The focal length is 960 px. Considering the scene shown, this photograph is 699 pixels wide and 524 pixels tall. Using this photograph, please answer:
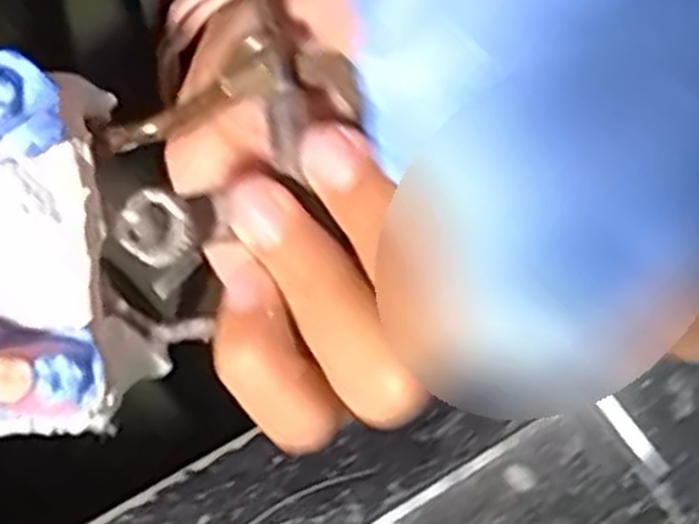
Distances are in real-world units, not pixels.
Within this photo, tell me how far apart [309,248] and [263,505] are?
71mm

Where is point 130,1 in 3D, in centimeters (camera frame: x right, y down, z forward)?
(-6.3, -7.5, 27.7)

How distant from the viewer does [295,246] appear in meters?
0.170

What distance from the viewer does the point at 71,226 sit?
0.195 m

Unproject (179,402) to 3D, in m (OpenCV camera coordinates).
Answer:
(-0.067, 0.055, 0.372)

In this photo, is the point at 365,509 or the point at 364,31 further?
the point at 365,509

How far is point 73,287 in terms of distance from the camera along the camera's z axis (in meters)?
0.196

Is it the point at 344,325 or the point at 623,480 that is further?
the point at 623,480

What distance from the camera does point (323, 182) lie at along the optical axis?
0.174 metres

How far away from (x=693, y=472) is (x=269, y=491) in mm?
95

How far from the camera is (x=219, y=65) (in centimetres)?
18.3

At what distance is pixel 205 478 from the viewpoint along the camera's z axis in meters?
0.213

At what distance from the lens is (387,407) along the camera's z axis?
16.2cm

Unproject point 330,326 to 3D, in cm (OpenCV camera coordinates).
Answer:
(-0.3, 1.1, 16.7)

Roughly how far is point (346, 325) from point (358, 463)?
0.061 m

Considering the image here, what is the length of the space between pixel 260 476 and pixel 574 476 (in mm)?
70

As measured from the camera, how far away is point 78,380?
0.621 feet

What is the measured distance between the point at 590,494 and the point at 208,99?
0.118 metres

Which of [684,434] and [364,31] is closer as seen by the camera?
[364,31]

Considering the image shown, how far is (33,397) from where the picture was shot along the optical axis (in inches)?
7.37

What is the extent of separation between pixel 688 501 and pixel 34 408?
14.2cm
